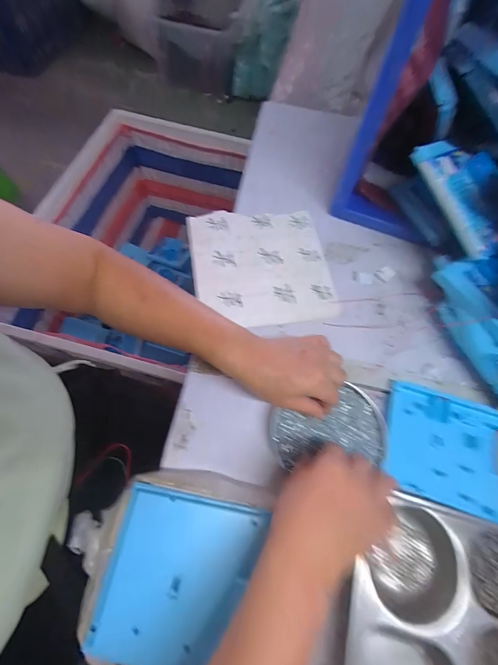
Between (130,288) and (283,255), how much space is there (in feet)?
0.85

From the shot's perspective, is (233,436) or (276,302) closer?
(233,436)

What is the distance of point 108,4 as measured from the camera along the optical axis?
1794 mm

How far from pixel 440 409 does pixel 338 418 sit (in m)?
0.14

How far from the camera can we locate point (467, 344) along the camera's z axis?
38.3 cm

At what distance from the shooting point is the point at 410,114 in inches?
17.90

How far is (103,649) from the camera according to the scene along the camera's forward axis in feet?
0.80

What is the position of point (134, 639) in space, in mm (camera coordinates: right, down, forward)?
(-96, 255, 243)

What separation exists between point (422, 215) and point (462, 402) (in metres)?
0.32

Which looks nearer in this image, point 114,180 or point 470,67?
point 470,67

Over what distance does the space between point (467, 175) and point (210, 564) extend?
1.826ft

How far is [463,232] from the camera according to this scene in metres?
0.38

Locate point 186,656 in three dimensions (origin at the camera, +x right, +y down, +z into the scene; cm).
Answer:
(-5.1, 26.5, 23.9)

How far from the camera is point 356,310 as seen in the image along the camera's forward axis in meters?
0.44

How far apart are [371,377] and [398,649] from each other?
0.28 m

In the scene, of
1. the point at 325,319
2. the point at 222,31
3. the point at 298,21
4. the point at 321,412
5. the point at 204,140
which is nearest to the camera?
the point at 321,412

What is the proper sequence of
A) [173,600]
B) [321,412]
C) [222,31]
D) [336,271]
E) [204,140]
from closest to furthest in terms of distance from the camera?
[173,600], [321,412], [336,271], [204,140], [222,31]

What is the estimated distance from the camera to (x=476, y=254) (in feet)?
1.25

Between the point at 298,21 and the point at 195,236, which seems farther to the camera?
the point at 298,21

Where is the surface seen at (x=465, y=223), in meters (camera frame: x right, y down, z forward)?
(0.282, -0.141, 0.380)

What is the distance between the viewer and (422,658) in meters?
0.28

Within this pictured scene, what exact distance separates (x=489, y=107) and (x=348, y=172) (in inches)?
7.29

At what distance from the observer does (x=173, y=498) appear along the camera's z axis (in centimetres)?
28.7
